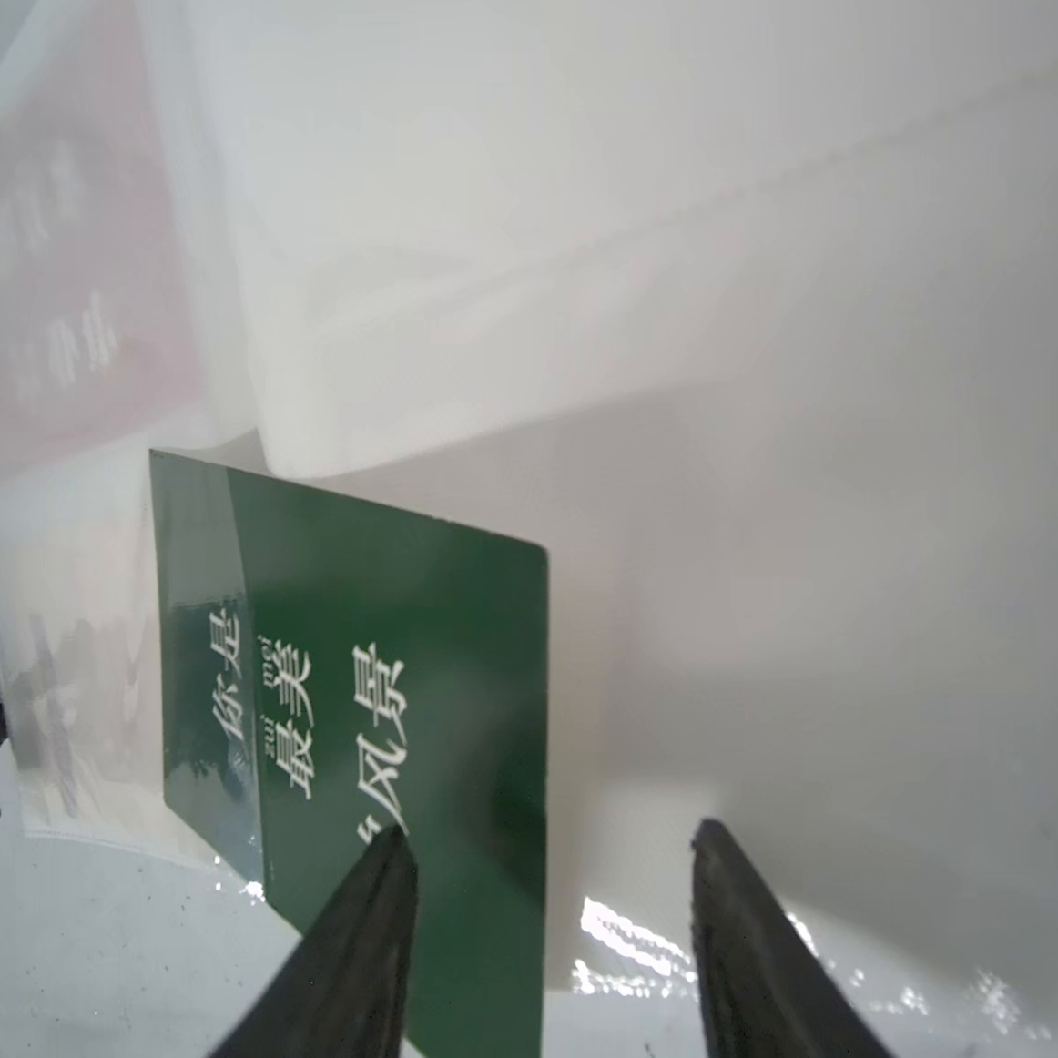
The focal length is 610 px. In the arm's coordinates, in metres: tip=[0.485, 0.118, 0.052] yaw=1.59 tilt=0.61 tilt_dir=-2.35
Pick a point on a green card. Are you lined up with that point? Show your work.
Green card: at (354, 619)
Where the gripper would land if lowered vertically: (607, 788)
Gap right in the image ≈ -0.047 m
Gap up in the image ≈ 0.030 m
Image right, in the arm's axes = (cos(yaw), sin(yaw)) = (cos(1.59), sin(1.59)) = (-0.019, 1.000)
Image up, in the arm's axes = (-sin(yaw), cos(yaw)) = (-1.000, -0.019)
Move = gap right · image right + gap up · image up = -0.047 · (-0.019, 1.000) + 0.030 · (-1.000, -0.019) = (-0.029, -0.048) m
Goal = tip + move = (0.485, 0.118) + (-0.029, -0.048) = (0.456, 0.070) m
Length of the move = √((-0.029)² + (-0.048)²) = 0.056 m
Lined up (within 0.02 m)? 0.056 ≥ 0.02, so no
